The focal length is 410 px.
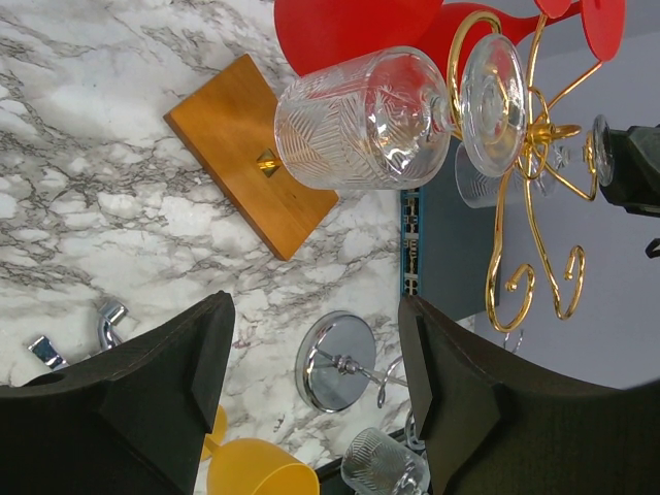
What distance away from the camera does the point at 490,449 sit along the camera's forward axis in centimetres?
6.7

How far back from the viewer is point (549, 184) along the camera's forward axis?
33.7 cm

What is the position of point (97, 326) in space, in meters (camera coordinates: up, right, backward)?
(-0.069, -0.219, -0.372)

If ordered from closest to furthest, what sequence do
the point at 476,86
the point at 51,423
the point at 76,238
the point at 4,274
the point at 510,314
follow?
the point at 51,423
the point at 476,86
the point at 4,274
the point at 76,238
the point at 510,314

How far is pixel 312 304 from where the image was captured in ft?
1.848

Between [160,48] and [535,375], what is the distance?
449 mm

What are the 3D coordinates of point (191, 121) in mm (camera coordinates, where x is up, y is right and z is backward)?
(133, -144, -407)

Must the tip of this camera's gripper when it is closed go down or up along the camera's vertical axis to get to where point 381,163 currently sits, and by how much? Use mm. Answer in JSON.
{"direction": "up", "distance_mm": 60}

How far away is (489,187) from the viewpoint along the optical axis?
1.209ft

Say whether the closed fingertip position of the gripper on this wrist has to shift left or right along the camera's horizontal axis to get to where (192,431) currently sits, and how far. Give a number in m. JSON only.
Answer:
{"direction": "left", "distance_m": 0.031}

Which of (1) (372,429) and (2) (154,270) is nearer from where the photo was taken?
(2) (154,270)

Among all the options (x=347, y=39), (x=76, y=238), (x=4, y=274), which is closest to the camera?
(x=347, y=39)

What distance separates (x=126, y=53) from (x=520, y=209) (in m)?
0.752

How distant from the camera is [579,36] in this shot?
72.6 cm

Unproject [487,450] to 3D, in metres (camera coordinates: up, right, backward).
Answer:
(-0.033, 0.026, -0.068)

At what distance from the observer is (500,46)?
16.0 centimetres

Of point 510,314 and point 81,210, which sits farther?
point 510,314

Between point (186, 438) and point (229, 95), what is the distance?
15.86 inches

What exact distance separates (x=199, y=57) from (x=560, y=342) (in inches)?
31.35

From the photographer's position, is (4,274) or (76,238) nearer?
(4,274)

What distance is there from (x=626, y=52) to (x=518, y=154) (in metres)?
0.759

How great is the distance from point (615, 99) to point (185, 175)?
76.3 cm

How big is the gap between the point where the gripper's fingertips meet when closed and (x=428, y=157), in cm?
9.9

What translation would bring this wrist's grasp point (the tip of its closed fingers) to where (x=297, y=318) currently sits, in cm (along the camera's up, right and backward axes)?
(-7.0, -4.2, -39.8)

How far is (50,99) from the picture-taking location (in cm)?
34.2

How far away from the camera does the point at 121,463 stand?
71 mm

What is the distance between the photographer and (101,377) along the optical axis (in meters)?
0.074
